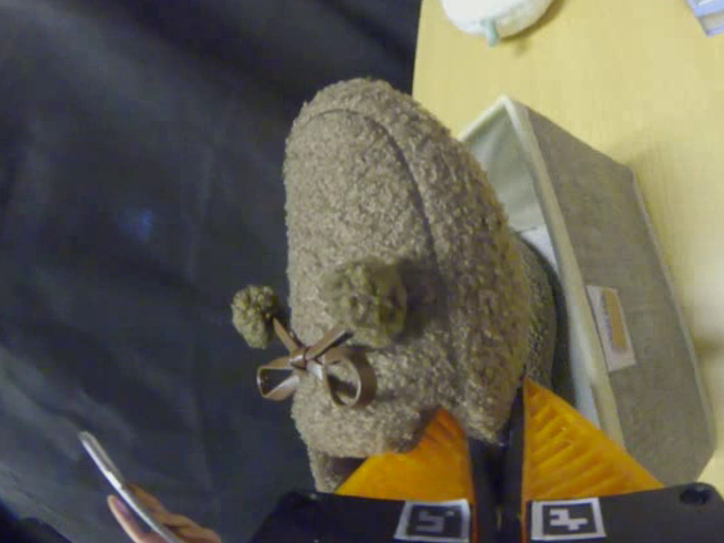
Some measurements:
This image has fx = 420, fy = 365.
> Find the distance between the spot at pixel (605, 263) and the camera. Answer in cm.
17.3
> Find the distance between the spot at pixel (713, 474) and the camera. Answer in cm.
19.6
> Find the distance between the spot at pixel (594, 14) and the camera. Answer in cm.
31.3
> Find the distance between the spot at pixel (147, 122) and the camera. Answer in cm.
44.8
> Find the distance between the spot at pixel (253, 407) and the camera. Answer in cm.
51.4
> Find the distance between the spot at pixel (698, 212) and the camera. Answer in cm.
23.1
